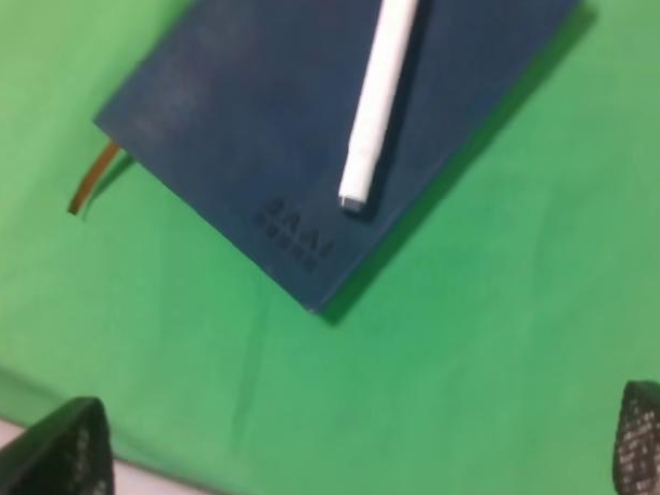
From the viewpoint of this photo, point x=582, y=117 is 14 in away.
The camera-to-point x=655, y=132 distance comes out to 14 in.
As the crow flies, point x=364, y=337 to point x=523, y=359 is 3 in.
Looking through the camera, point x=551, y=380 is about 13 in away.
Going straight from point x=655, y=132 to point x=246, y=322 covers 9 in.
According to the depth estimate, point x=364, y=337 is 14 in from the camera.
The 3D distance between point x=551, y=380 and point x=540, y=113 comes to 6 in.
